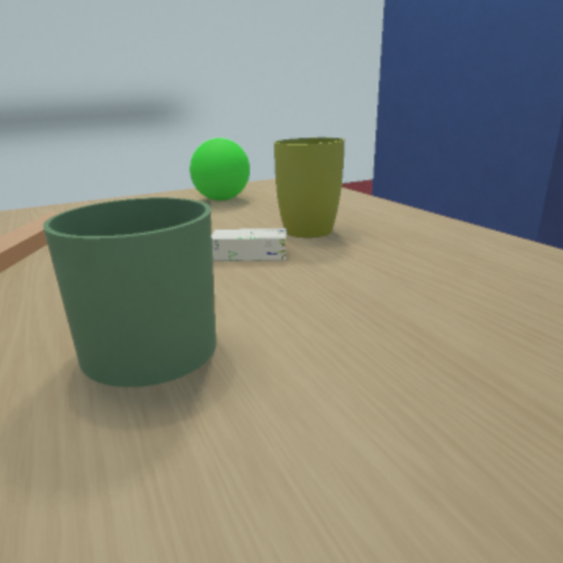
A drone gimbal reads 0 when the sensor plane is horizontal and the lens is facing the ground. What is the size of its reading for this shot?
68°

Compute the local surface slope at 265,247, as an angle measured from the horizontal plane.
90°

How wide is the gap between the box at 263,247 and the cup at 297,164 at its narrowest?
2.9 cm

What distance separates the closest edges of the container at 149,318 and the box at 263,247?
8.7 cm

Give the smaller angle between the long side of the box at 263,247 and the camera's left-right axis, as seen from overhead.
1°

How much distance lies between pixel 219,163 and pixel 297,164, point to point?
14.8 cm

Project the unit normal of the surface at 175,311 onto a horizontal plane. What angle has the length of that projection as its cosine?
2°

